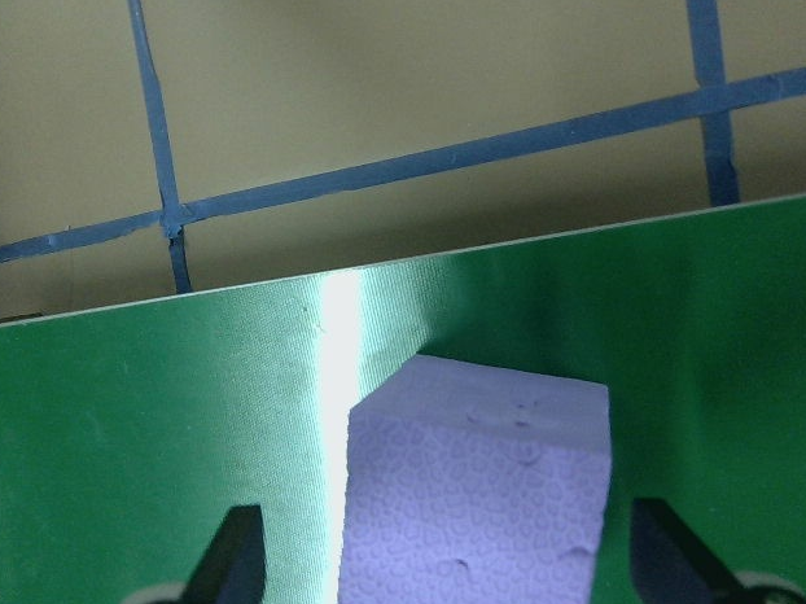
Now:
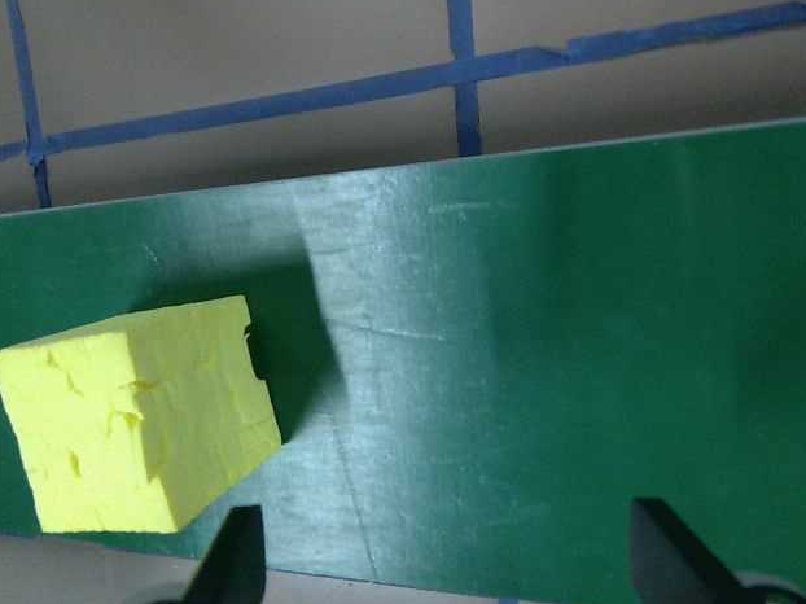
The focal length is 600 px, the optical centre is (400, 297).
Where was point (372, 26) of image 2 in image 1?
[596, 58]
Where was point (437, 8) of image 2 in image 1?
[677, 34]
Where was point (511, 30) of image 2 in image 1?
[770, 53]
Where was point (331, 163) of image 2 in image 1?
[545, 212]
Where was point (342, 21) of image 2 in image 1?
[558, 55]
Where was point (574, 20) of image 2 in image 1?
out of view
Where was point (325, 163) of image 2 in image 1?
[539, 213]
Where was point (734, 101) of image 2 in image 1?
out of view
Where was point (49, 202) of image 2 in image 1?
[187, 277]
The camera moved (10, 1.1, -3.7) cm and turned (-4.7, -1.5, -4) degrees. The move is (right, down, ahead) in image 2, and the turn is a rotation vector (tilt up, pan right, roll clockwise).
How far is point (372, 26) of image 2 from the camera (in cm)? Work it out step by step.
Same point in image 1: (596, 58)
Lens distortion: small
Without the rotation = (596, 58) rotated by (4.7, 1.5, 4) degrees = (640, 12)
Disparity in x = 640 - 372 = 268 px
Pixels from centre = 640 - 400 = 240 px
Depth = (focal length · move right - pixels from centre · move ahead) / disparity = (600 · 10 - 240 · (-3.7)) / 268 = (6000 - (-888)) / 268 = 6888 / 268 = 25.7 cm
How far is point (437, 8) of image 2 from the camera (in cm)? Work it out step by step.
Same point in image 1: (677, 34)
Lens distortion: small
Without the rotation = (677, 34) rotated by (4.7, 1.5, 4) degrees = (728, -9)
Disparity in x = 728 - 437 = 291 px
Pixels from centre = 728 - 400 = 328 px
Depth = (focal length · move right - pixels from centre · move ahead) / disparity = (600 · 10 - 328 · (-3.7)) / 291 = (6000 - (-1213.6)) / 291 = 7213.6 / 291 = 24.8 cm
